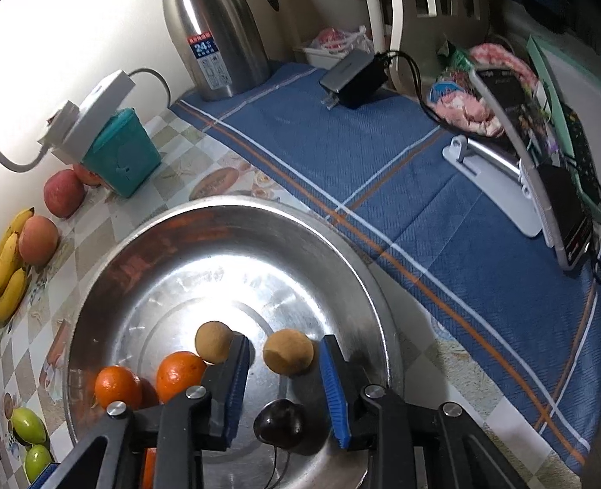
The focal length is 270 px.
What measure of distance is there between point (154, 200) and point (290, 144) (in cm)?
15.4

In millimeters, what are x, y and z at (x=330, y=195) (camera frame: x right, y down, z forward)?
(24, -38, 205)

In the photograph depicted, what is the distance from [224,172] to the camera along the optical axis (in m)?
0.244

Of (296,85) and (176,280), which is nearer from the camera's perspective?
(176,280)

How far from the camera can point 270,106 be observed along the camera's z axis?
0.305 meters

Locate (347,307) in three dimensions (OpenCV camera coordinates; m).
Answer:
(0.025, 0.033, 0.137)

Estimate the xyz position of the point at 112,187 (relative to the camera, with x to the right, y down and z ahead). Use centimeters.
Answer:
(-21.8, -7.4, 25.0)

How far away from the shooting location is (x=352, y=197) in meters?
0.201

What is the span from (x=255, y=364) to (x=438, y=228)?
0.156m

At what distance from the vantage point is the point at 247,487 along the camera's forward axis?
0.340 ft

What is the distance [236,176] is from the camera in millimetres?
237

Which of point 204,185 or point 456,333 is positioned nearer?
point 456,333

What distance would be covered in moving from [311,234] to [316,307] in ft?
0.144

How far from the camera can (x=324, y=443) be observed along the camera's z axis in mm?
113

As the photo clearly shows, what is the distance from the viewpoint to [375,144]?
0.231 m

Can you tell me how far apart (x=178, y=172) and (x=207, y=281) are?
152 millimetres

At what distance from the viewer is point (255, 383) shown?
0.460 feet

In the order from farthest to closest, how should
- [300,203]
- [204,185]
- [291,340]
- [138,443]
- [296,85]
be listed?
[296,85] → [204,185] → [300,203] → [291,340] → [138,443]

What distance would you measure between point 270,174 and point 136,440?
0.714ft

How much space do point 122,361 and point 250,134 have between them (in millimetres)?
259

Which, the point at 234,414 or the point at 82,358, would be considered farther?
the point at 82,358

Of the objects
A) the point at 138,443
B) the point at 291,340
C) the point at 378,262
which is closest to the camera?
the point at 138,443

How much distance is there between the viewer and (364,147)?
23.1 cm
